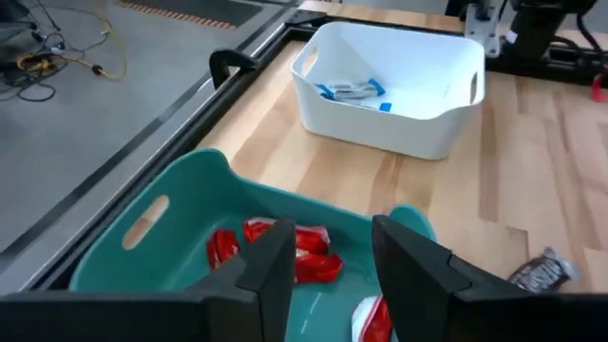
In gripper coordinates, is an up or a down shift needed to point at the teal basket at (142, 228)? down
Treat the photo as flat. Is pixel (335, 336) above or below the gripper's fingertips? below
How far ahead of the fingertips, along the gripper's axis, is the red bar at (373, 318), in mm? approx. 69 millimetres
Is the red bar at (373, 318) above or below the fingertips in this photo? below
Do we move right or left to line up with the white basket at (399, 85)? right
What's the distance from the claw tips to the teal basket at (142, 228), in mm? approx. 188 millimetres
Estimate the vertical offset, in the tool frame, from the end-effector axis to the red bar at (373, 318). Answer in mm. 112 millimetres down
